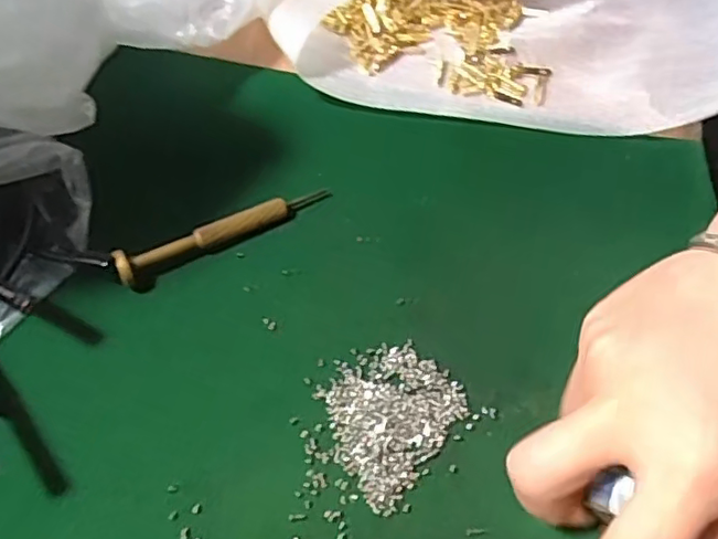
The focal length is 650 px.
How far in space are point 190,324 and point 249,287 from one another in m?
0.028

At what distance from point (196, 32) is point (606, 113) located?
0.663 feet

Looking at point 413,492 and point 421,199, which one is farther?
point 421,199

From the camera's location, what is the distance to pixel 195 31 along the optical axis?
30.3 centimetres

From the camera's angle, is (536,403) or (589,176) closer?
(536,403)

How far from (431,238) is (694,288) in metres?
0.117

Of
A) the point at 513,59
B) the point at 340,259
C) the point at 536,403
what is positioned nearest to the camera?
the point at 536,403

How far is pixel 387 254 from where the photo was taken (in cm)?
28.0

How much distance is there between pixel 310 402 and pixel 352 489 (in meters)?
0.035

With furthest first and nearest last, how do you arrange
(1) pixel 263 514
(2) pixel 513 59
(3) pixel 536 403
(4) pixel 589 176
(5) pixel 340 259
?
(2) pixel 513 59, (4) pixel 589 176, (5) pixel 340 259, (3) pixel 536 403, (1) pixel 263 514

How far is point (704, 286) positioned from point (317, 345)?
13.7 centimetres

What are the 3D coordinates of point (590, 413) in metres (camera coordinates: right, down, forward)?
(0.067, 0.042, 0.188)

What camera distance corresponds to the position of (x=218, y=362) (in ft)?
0.827

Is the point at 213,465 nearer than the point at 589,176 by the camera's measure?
Yes

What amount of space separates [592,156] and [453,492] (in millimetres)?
177

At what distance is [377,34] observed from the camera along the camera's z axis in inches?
13.71

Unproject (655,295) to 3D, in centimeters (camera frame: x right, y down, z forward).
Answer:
(9.1, 0.8, 19.9)

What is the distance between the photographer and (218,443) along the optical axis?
0.775ft

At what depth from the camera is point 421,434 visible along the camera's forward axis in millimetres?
237

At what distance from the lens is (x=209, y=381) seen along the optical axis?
0.249 m

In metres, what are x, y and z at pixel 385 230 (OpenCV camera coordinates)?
(0.012, -0.017, 0.288)

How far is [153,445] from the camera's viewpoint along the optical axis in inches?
9.26

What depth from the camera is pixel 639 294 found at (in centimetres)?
20.4
